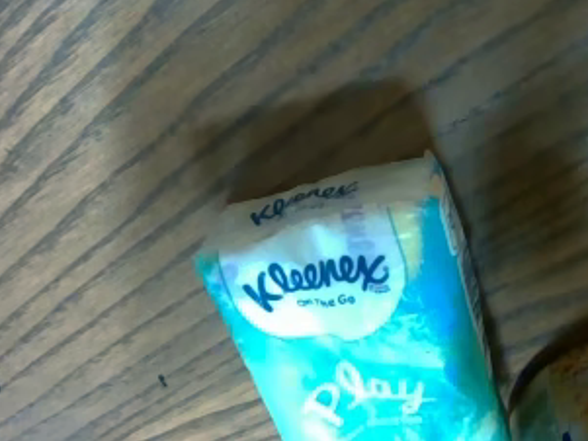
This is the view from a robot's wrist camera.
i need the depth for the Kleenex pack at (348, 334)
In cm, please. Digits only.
13.2
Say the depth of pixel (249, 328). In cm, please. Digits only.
13.4
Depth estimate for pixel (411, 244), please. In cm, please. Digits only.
12.1
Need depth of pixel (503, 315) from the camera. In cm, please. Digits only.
15.6
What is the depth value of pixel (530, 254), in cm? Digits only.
14.7
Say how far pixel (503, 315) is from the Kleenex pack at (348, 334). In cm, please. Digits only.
4.7
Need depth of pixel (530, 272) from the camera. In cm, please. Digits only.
14.9
